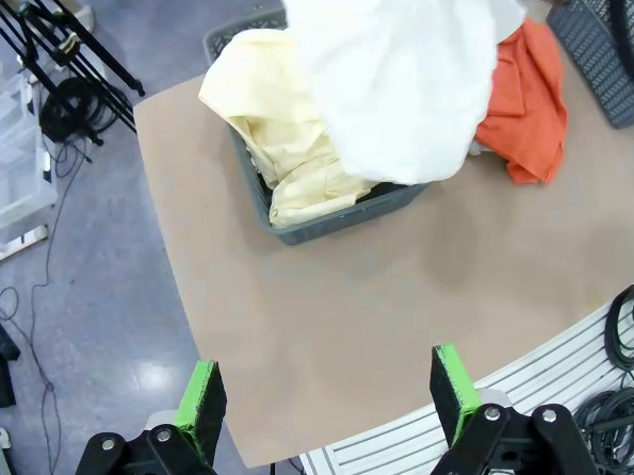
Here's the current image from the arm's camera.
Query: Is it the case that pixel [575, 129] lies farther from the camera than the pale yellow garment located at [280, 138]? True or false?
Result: true
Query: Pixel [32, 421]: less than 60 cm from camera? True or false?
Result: false
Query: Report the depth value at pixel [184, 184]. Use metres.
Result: Depth: 0.546 m.
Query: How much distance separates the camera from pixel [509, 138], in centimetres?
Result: Maybe 50.8 cm.
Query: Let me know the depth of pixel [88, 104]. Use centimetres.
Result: Roughly 154.0 cm.
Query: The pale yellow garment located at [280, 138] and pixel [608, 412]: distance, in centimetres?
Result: Roughly 80.8 cm in a straight line.
